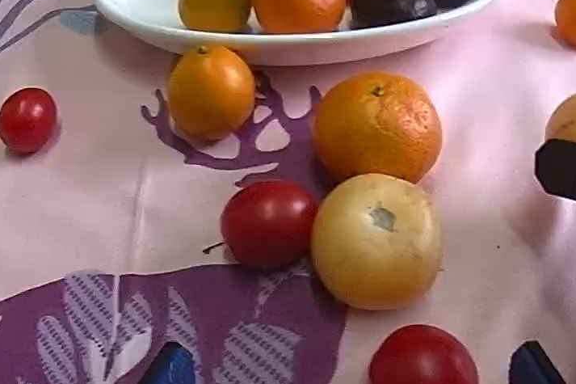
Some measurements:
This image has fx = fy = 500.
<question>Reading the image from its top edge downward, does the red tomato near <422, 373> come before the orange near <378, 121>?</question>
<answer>No.</answer>
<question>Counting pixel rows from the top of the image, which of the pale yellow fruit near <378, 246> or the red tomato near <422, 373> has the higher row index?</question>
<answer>The red tomato.</answer>
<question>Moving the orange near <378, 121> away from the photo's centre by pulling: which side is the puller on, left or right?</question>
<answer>Right.</answer>
